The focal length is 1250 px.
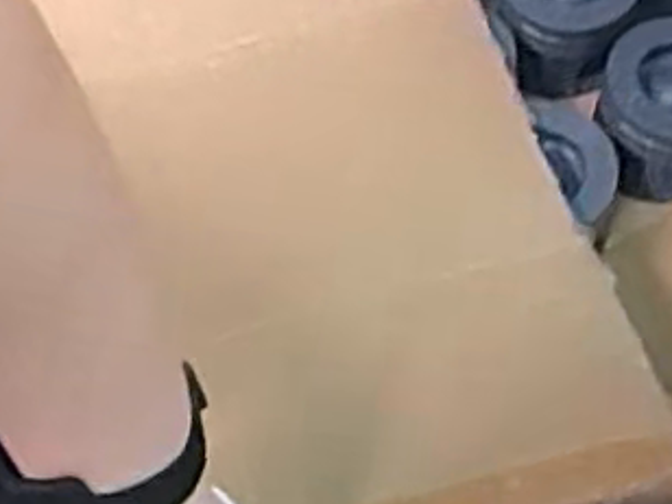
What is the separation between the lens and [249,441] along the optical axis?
0.612m

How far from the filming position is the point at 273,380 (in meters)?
0.633

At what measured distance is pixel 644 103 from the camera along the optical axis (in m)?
0.739

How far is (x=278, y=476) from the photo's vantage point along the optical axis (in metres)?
0.598

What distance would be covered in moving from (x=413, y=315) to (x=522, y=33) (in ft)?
0.744

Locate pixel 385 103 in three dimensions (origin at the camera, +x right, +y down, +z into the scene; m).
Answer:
(0.028, -0.085, 0.722)

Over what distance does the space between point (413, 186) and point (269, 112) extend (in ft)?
0.323

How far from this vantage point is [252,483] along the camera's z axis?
596 millimetres

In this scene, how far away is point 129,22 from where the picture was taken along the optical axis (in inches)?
29.71

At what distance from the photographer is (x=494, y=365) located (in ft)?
2.050

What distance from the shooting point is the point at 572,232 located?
25.96 inches

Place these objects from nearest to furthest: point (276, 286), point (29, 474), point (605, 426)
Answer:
point (29, 474)
point (605, 426)
point (276, 286)

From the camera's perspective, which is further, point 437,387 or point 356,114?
point 356,114

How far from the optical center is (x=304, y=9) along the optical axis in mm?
754

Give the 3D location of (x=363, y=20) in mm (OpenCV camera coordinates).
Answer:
(16, -138, 749)

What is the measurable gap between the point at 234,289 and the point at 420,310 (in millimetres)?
99

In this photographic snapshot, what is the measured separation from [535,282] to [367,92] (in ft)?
0.520

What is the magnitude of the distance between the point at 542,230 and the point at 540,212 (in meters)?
0.011

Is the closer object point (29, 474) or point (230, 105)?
point (29, 474)

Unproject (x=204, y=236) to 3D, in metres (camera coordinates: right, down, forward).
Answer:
(-0.072, -0.008, 0.685)

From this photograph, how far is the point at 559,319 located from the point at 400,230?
0.102 metres

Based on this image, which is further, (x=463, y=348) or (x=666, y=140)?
(x=666, y=140)

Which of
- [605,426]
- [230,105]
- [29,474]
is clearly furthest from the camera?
[230,105]
